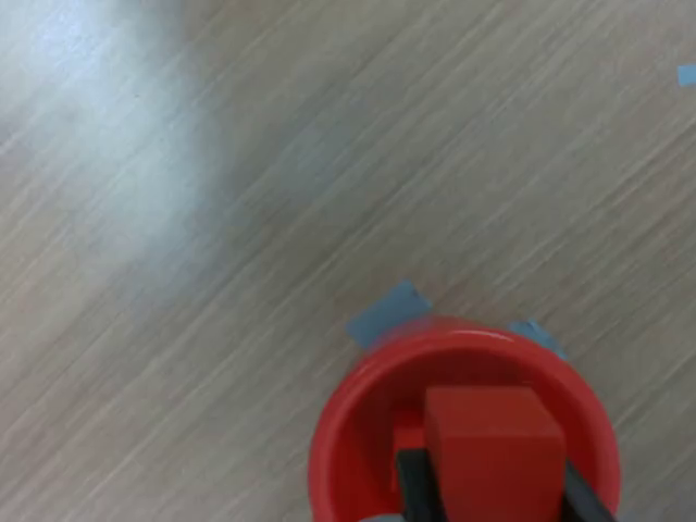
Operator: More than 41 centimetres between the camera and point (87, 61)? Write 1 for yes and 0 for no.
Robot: 0
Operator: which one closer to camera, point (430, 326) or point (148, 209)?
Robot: point (430, 326)
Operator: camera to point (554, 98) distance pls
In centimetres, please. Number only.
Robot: 26.7
